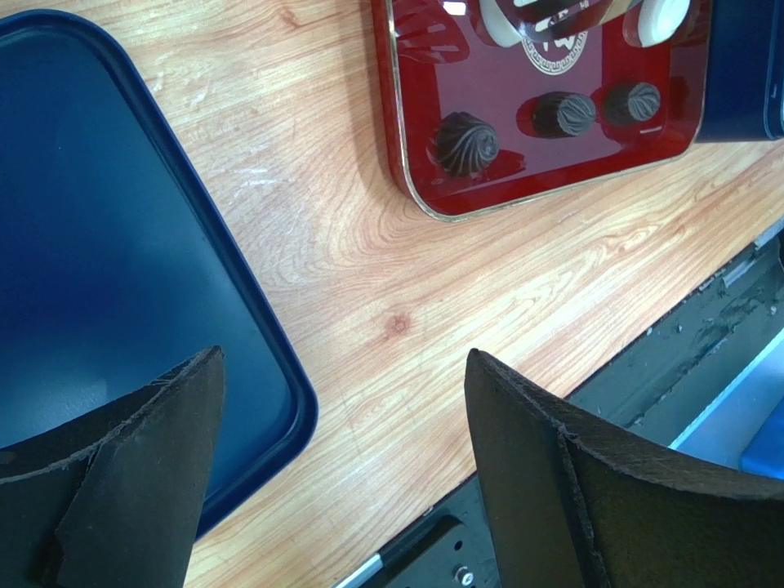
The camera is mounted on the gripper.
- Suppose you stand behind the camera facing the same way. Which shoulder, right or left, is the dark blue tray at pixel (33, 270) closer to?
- left
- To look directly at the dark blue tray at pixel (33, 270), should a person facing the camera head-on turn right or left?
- right
